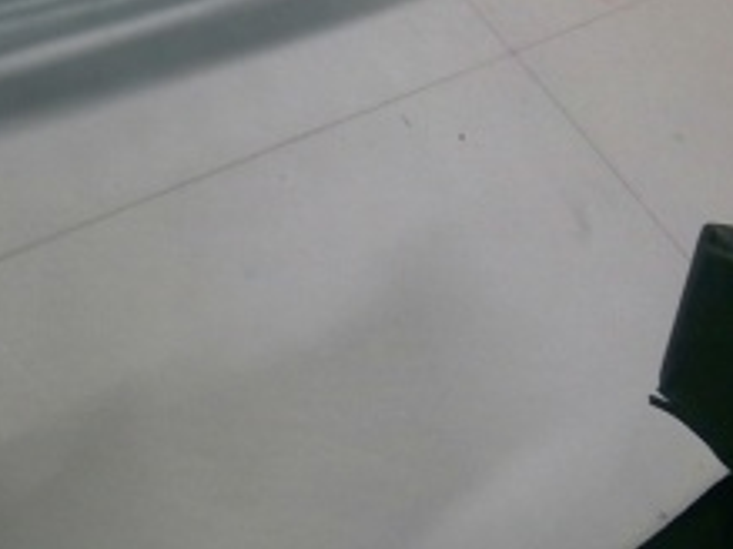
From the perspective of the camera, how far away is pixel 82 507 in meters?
0.117

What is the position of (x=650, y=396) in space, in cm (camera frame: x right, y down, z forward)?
(5.9, 2.6, 16.3)

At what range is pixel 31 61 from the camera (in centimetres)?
15.6

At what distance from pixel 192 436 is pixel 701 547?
10.1 cm

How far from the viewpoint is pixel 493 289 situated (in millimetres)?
165

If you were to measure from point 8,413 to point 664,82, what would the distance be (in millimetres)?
188

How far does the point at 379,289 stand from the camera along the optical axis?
156 millimetres

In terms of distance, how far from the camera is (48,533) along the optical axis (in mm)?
113

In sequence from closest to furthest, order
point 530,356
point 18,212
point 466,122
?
point 18,212 → point 530,356 → point 466,122

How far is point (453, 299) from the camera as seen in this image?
160mm

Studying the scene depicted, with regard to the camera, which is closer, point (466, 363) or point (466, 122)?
point (466, 363)

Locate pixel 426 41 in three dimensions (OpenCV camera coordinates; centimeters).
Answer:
(1.5, -6.0, 19.5)

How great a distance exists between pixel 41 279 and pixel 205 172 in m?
0.043

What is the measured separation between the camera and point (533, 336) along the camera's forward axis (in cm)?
16.2

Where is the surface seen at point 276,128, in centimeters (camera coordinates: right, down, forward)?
(-2.1, -3.3, 16.7)

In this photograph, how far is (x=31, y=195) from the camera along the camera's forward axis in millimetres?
140

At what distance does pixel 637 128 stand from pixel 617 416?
0.082 metres

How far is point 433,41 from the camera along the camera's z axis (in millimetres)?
196

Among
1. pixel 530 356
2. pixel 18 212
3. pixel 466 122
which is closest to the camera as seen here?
pixel 18 212

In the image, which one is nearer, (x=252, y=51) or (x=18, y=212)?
(x=18, y=212)

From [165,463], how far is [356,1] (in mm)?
130

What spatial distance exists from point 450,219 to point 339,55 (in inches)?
2.00
